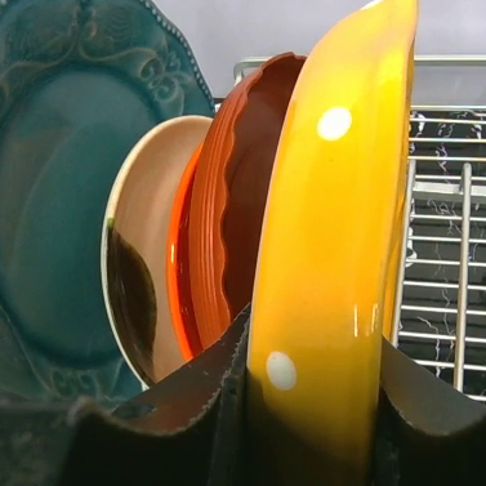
Input: Relative to the teal plate near x=66, y=65, is steering to the right a move toward or away from it?
Output: away from
Input: Was the camera aimed too far left to have the orange white-dotted plate near x=330, y=240 centred?
Output: yes
